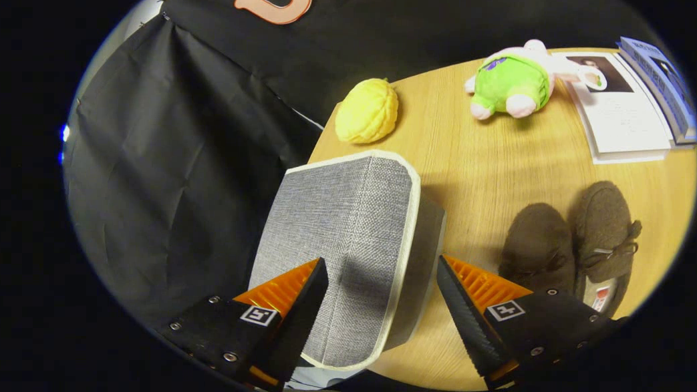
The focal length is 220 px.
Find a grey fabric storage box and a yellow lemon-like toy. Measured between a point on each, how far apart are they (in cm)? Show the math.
Grey fabric storage box: pixel (341, 242), depth: about 15.5 cm
Yellow lemon-like toy: pixel (367, 111), depth: about 42.9 cm
Offset in the image plane: about 20.1 cm
Depth offset = 42.9 - 15.5 = 27.4 cm
Distance = sqrt(offset in the image plane^2 + depth offset^2) = sqrt(20.1^2 + 27.4^2) = 34.0 cm
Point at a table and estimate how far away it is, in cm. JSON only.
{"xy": [482, 155], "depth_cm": 32.7}
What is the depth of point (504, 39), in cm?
38.9
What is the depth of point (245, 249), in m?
0.71
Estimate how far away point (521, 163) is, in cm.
27.6
